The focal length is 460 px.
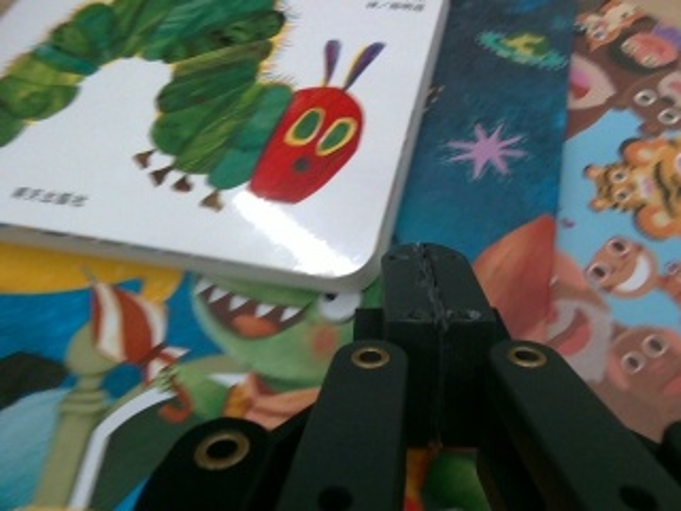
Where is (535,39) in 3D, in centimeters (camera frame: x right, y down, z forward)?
(6.6, -7.3, 15.0)

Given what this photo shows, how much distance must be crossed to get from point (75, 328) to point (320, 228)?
75 mm

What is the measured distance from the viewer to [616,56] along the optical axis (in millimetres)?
149

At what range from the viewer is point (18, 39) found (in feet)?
0.630

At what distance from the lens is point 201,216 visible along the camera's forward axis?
129mm

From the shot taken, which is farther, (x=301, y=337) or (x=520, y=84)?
(x=520, y=84)

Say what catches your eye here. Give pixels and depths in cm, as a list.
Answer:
- white caterpillar book (188,139): 14.5 cm
- colourful animal book (667,203): 11.9 cm

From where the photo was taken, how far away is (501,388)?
0.061 metres

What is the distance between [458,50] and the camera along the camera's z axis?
15.5 cm

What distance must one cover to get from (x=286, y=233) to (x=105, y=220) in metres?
0.054

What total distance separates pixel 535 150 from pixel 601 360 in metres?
0.060

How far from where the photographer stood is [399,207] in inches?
5.07

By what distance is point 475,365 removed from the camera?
0.072 metres

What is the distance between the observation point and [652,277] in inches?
4.34

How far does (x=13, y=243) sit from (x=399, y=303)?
0.140 metres

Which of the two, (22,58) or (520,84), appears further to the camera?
(22,58)

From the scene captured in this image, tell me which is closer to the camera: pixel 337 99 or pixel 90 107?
pixel 337 99

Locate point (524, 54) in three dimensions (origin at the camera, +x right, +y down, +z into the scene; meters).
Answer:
(0.061, -0.067, 0.147)
